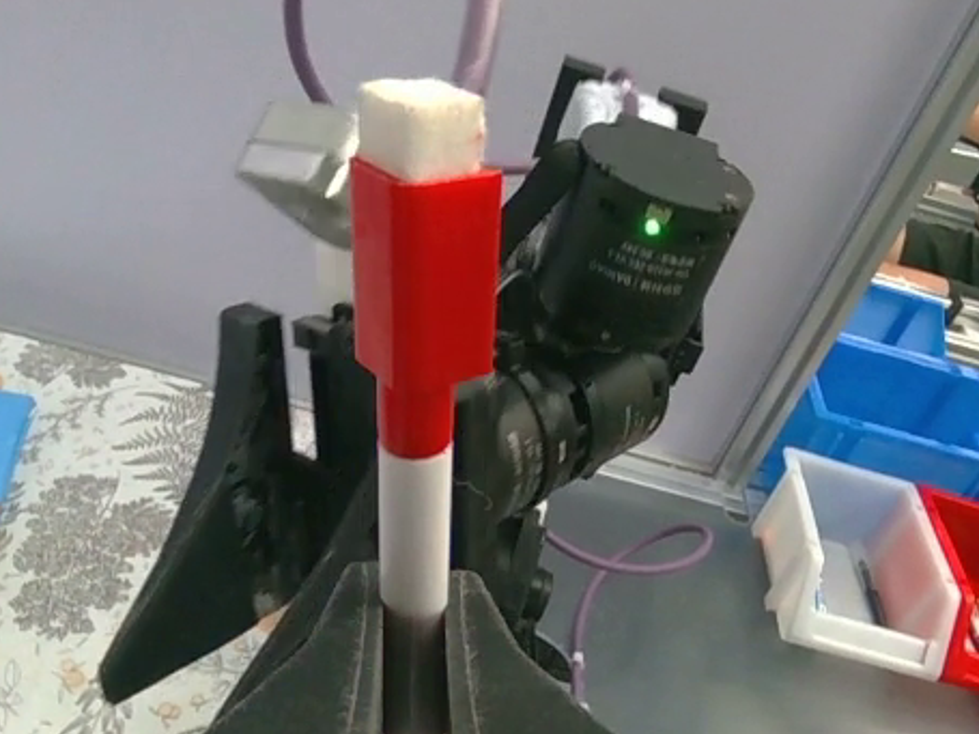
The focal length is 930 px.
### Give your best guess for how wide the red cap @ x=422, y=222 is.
15 mm

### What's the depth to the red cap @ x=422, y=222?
93 mm

